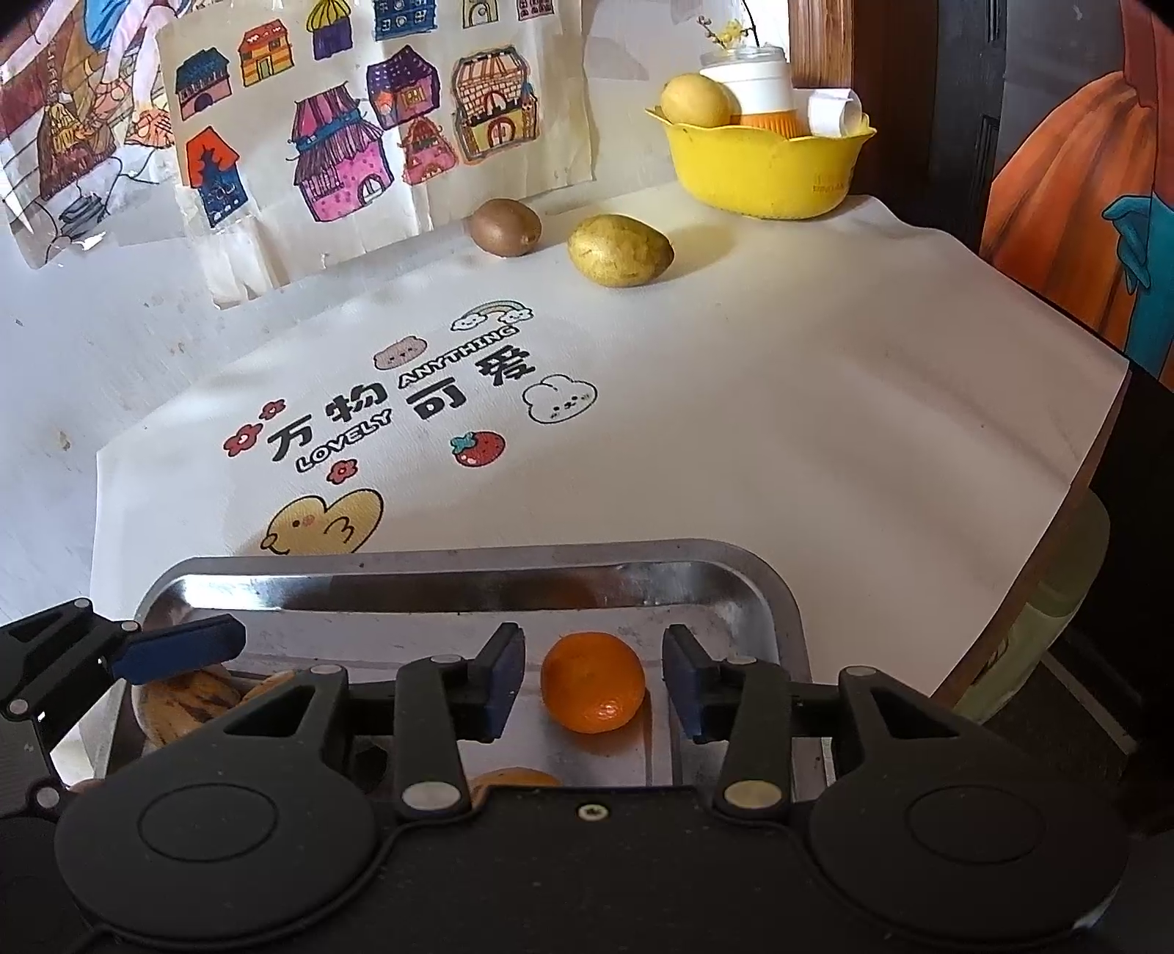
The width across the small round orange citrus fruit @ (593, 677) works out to 33 mm.
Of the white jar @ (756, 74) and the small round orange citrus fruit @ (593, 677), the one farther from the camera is the white jar.
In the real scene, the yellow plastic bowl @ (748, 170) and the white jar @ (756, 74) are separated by 95 mm, point to point.
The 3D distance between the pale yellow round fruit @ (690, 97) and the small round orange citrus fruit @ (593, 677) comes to 433 mm.
